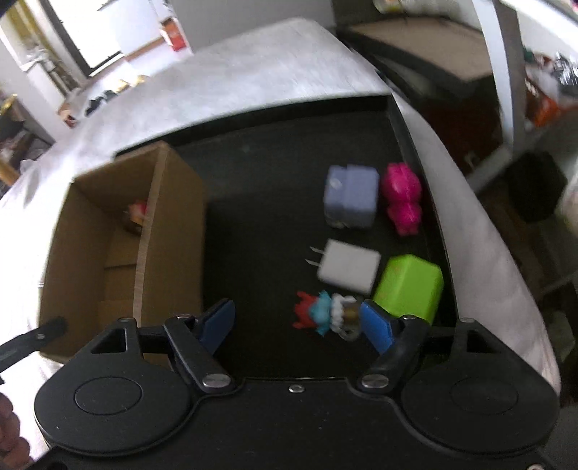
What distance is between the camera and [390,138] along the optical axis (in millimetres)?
206

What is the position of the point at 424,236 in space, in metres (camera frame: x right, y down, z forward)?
(0.123, -0.001, 0.183)

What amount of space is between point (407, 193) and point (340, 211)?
6.2 cm

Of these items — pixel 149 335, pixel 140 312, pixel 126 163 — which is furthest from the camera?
pixel 126 163

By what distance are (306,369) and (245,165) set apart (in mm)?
206

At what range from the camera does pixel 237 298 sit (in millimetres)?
193

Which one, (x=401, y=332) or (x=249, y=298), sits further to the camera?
(x=249, y=298)

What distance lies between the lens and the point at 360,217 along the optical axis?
0.577 feet

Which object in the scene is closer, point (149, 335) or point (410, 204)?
point (149, 335)

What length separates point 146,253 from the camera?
0.415 feet

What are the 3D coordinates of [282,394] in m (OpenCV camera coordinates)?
(-0.003, 0.042, 0.050)

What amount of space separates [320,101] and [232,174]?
0.404 feet

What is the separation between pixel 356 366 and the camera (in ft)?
0.539

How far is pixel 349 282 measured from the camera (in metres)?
0.172

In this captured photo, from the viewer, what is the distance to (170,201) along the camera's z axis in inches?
6.06

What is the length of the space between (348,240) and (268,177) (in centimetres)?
9.7

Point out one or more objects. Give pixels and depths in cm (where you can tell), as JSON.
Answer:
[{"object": "tray", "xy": [260, 203]}, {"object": "lavender block", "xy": [349, 195], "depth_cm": 17.4}, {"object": "pink toy", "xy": [401, 197], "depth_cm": 17.3}, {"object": "green block", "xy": [410, 286], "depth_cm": 14.2}, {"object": "white plug charger", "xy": [349, 271], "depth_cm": 17.5}, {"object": "cardboard box", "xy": [119, 235]}]

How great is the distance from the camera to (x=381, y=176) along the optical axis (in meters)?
0.199
